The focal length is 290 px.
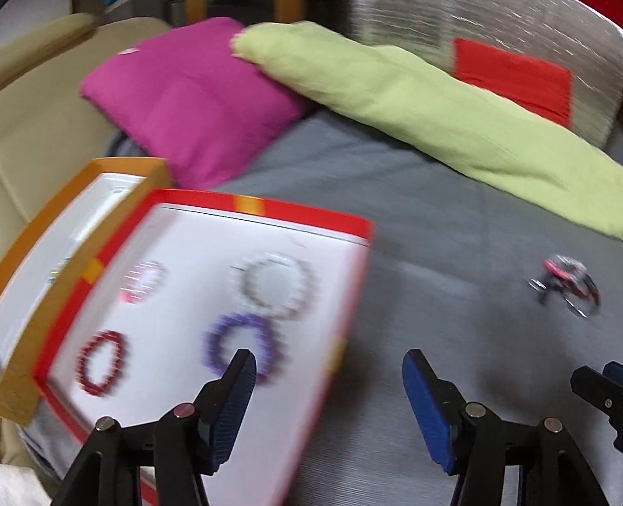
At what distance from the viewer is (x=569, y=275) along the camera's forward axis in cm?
21.6

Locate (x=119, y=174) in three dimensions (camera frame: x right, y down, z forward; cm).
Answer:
(-27.8, -12.1, 33.5)

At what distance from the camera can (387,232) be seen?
27.9cm

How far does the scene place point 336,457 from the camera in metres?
0.14

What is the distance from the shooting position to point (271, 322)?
0.21 meters

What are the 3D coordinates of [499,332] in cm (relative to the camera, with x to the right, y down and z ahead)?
(15.8, 6.4, 19.6)

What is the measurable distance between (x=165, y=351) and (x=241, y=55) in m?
0.42

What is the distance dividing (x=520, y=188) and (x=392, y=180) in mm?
206

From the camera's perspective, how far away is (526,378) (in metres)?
0.16

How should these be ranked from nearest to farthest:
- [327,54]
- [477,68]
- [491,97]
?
[327,54]
[491,97]
[477,68]

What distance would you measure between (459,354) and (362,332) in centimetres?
7.8

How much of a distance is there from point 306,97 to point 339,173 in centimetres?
17.6

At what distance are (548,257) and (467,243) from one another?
0.12 metres

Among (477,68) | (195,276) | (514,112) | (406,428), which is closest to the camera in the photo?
(406,428)

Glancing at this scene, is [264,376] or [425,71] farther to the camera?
[425,71]

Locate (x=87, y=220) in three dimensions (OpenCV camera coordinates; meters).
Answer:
(-0.325, -0.056, 0.320)

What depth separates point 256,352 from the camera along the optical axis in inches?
7.48

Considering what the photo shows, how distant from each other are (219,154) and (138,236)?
14.6 centimetres

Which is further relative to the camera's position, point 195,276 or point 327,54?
point 327,54

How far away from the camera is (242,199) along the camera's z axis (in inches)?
10.82

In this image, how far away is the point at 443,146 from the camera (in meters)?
0.35

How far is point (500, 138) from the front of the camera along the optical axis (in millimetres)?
315

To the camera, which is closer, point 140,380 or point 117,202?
point 140,380
